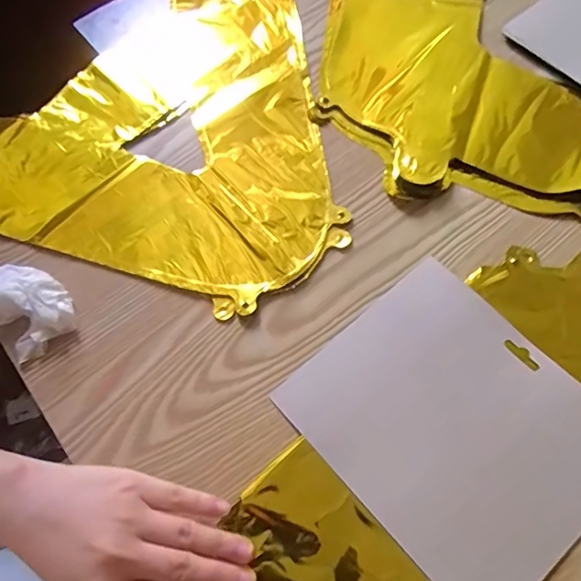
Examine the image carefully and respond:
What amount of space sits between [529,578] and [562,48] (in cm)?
44.9

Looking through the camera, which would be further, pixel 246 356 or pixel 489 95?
pixel 489 95

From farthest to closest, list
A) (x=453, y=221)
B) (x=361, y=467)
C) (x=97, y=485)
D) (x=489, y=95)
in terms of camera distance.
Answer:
(x=489, y=95) → (x=453, y=221) → (x=361, y=467) → (x=97, y=485)

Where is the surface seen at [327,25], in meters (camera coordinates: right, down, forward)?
(0.036, -0.260, 0.515)

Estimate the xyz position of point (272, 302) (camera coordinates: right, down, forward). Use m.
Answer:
(-0.014, 0.009, 0.396)

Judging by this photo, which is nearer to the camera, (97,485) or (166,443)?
(97,485)

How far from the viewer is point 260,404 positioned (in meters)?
0.365

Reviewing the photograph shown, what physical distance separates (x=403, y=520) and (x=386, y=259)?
18.6cm

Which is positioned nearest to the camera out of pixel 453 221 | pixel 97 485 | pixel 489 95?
pixel 97 485

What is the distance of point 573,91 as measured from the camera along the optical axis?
0.474 metres

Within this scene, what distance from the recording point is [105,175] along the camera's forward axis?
452 millimetres

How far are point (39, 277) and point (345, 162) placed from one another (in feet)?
0.867

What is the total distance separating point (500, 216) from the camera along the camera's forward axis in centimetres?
42.5

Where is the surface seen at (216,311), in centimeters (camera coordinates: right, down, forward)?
(-5.6, 1.6, 39.3)

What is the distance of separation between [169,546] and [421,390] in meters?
0.194

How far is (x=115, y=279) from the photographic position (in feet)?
1.341

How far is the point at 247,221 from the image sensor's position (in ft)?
1.389

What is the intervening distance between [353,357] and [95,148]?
0.952 ft

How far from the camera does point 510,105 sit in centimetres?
46.2

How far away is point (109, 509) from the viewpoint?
0.301 meters

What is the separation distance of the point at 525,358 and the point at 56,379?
33.8cm

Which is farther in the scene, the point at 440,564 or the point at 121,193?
the point at 121,193

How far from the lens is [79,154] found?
1.504 feet
